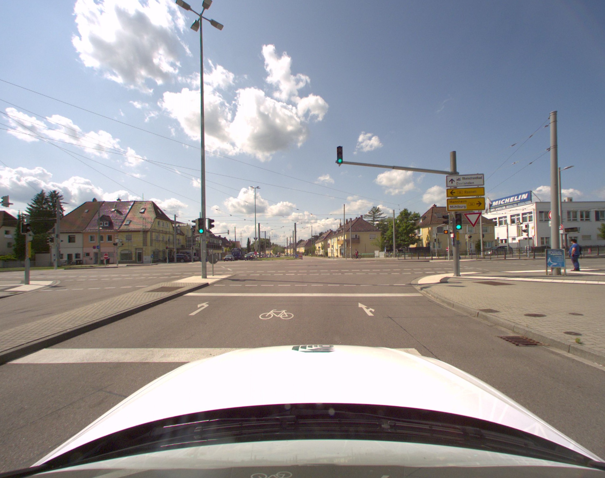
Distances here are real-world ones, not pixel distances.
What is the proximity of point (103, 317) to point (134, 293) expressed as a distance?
3.32 m

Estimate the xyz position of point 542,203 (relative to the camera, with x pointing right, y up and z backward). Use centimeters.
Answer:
(4759, 700, -4942)

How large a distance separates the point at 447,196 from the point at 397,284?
5466mm

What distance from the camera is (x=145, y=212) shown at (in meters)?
52.6

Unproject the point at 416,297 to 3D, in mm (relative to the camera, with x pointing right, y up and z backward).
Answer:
(3651, -1845, -7973)

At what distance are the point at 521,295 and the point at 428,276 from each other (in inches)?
226

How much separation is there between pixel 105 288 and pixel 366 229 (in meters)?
57.8

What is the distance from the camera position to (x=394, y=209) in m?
47.9

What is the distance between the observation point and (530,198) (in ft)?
166

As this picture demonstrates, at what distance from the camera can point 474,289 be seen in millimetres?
8474

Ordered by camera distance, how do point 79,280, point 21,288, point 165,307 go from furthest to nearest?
1. point 79,280
2. point 21,288
3. point 165,307

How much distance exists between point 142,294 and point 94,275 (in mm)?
14190

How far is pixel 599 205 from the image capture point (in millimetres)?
50032

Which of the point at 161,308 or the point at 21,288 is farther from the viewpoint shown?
the point at 21,288

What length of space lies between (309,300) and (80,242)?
59.0 metres

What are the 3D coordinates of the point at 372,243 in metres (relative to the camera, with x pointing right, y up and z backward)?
(14.31, -0.92, -51.21)

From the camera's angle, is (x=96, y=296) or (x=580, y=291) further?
(x=96, y=296)

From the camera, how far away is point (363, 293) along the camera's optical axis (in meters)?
8.74

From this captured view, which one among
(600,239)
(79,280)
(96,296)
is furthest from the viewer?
(600,239)

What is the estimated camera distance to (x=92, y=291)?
10.2 metres

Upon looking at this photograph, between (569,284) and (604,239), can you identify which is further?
(604,239)

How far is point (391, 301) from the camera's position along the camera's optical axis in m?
7.47

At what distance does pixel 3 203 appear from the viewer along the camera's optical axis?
20.9 m
